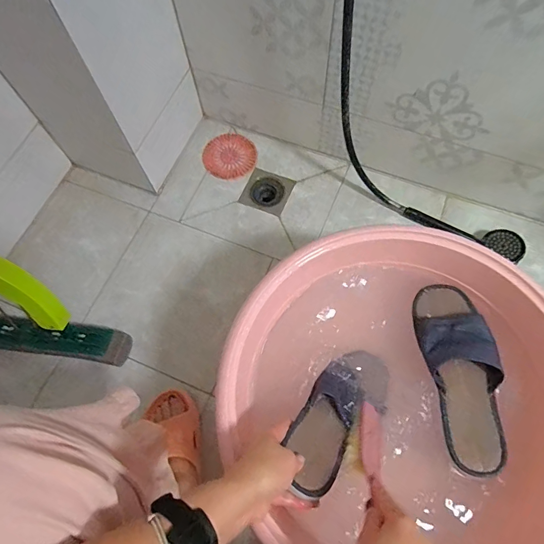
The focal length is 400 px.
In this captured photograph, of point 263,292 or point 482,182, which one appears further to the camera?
point 482,182

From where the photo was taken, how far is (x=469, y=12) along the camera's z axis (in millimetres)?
552

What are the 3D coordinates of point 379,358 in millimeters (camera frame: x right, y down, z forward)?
(166, 133, 609)

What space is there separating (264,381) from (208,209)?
45.5 cm

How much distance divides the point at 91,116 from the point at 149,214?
0.271 metres

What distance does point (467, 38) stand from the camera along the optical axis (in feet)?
1.914

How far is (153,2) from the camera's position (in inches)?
26.76

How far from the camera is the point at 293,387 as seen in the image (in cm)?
56.5

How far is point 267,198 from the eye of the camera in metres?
0.910

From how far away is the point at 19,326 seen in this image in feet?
2.538

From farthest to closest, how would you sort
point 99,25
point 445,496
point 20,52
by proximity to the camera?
point 20,52 → point 99,25 → point 445,496

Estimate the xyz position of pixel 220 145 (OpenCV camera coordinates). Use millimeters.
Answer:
(-125, -304, 952)

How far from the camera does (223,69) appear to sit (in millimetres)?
836

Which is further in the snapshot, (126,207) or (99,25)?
(126,207)

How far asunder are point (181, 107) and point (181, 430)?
0.658 m

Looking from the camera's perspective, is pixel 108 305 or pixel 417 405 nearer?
pixel 417 405

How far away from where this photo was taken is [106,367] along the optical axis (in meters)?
0.752

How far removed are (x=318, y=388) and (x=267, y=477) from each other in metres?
0.181

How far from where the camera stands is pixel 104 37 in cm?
61.5

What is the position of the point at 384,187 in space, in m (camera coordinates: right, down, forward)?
(0.258, -0.193, 0.909)

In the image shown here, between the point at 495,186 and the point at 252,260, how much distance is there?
0.526 meters

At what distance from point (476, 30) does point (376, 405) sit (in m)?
0.556

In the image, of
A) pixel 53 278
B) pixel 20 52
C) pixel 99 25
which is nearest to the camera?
pixel 99 25
